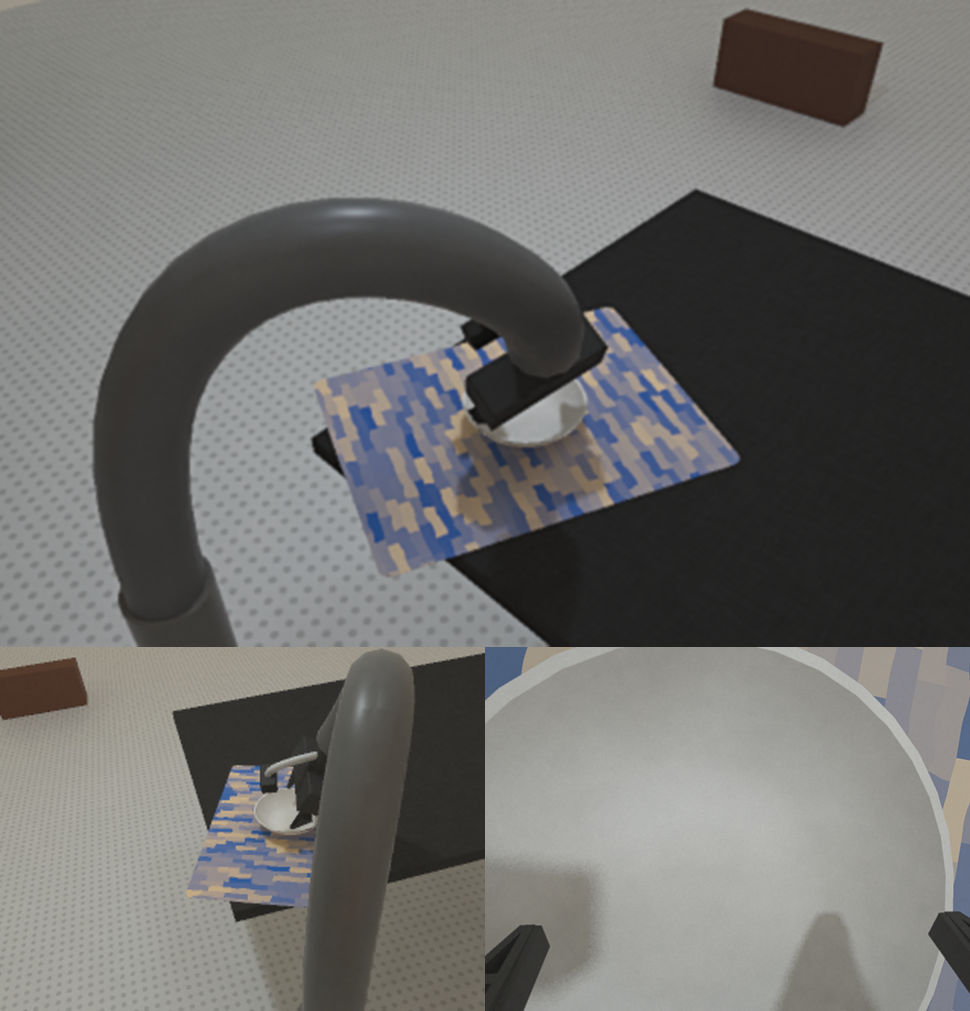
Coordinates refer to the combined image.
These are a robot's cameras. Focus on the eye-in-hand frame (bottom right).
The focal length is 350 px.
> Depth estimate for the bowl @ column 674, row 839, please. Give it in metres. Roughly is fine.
0.11 metres.
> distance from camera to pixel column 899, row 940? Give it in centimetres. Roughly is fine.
12 centimetres.
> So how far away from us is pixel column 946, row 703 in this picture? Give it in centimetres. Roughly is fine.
14 centimetres.
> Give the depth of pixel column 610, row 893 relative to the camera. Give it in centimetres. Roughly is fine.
11 centimetres.
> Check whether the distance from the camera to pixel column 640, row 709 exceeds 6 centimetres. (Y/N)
Y.
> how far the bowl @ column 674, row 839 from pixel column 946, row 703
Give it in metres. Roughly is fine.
0.12 metres.
